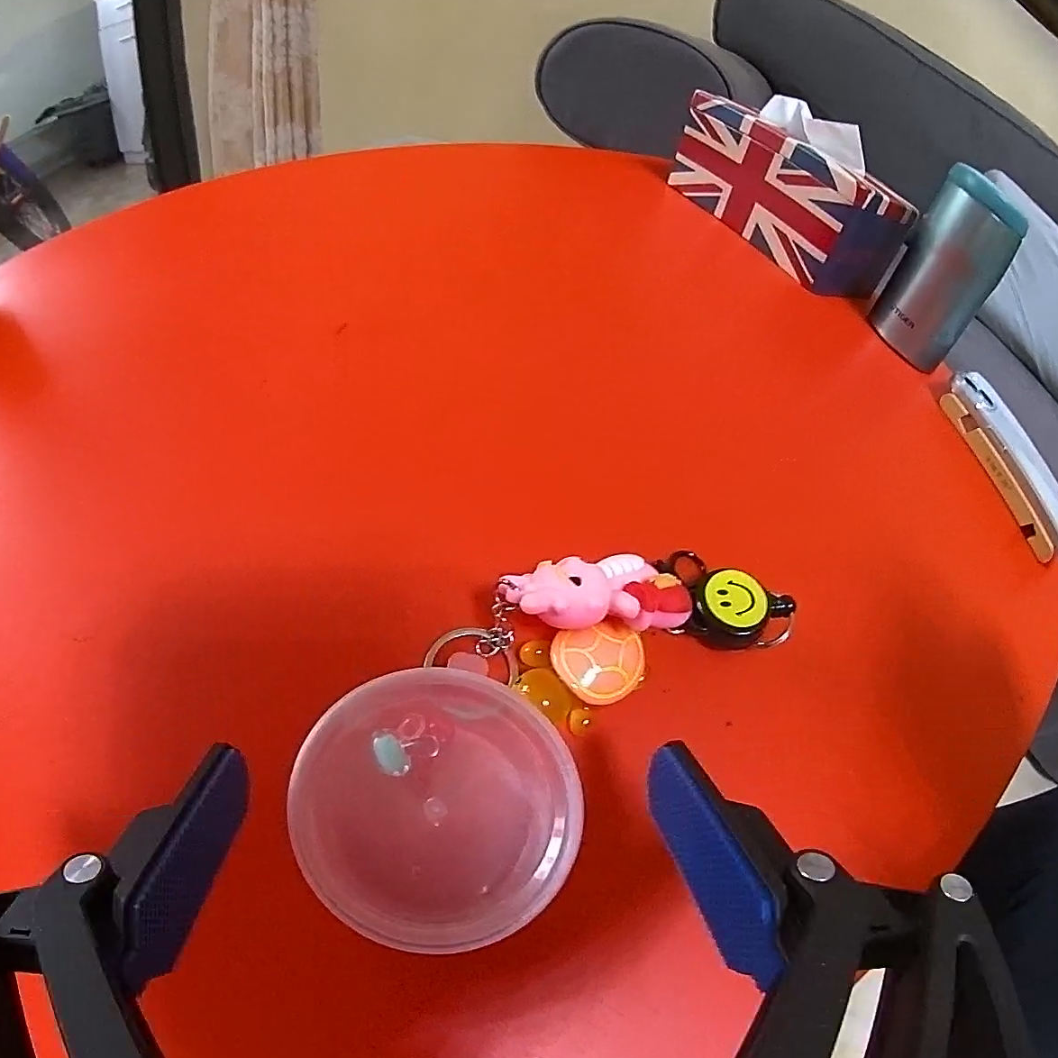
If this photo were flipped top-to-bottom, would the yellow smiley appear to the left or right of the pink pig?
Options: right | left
right

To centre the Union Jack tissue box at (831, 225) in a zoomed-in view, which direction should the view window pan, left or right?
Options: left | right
right

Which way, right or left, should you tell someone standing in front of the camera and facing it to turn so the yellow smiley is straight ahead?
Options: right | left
left

